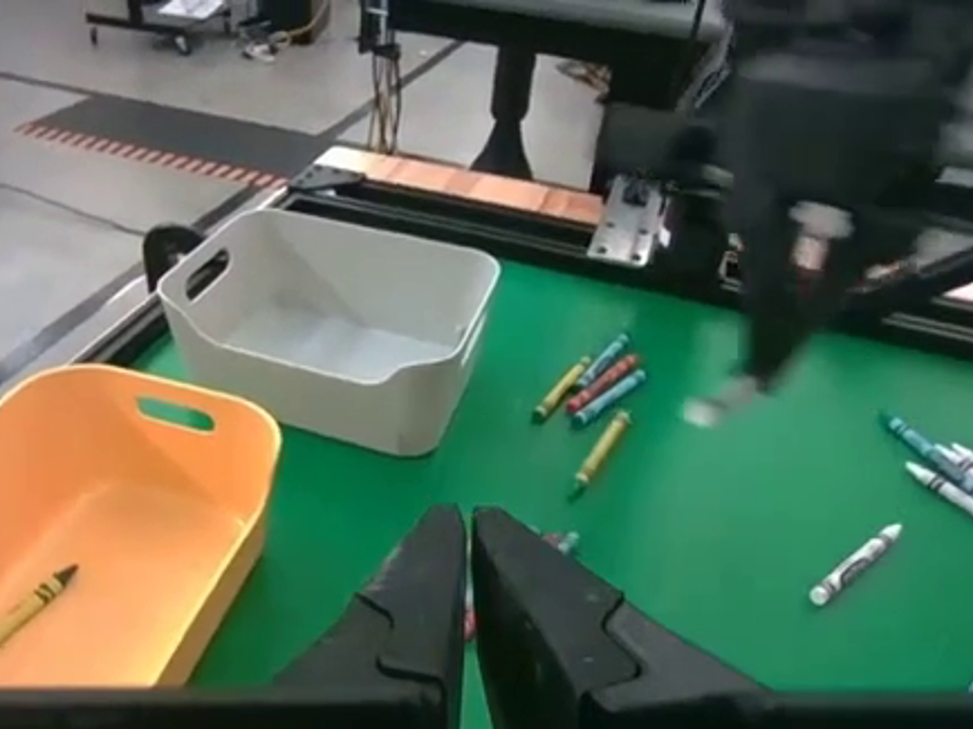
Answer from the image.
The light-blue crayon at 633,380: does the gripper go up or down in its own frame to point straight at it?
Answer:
down
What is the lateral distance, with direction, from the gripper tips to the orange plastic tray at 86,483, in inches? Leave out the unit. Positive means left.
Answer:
8
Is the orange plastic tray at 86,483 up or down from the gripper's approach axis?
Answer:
down
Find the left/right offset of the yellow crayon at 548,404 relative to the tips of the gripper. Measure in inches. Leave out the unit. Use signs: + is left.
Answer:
-3
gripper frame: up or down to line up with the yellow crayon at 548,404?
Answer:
down
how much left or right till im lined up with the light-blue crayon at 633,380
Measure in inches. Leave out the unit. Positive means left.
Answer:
-6
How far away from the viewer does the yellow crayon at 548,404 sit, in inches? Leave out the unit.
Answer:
19
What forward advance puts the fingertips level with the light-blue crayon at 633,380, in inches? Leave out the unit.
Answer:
16
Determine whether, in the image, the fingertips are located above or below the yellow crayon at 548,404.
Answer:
below
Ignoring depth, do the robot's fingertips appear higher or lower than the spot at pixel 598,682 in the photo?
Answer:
higher
